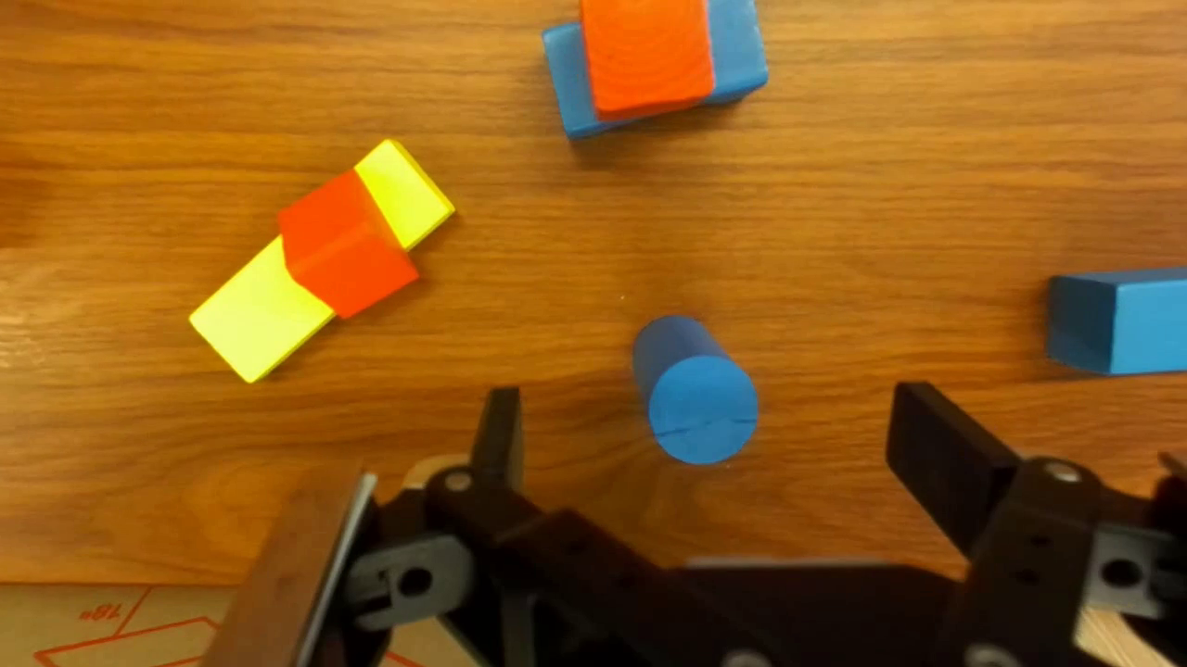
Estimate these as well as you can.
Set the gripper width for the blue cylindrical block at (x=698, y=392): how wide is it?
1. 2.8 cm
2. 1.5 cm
1
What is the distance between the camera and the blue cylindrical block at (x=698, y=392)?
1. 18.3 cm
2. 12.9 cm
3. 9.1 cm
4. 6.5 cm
1
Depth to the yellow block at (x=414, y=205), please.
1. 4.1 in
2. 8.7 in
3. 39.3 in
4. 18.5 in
2
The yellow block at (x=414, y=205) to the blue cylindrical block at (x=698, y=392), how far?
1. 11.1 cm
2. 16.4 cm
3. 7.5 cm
1
